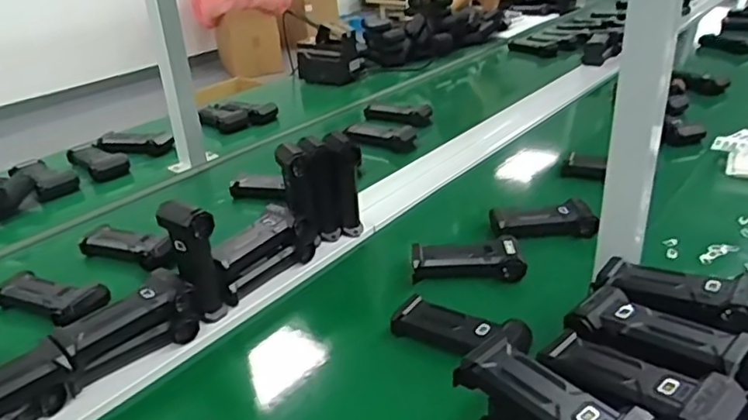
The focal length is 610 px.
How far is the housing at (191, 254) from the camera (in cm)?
75.3
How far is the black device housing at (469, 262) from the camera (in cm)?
84.3
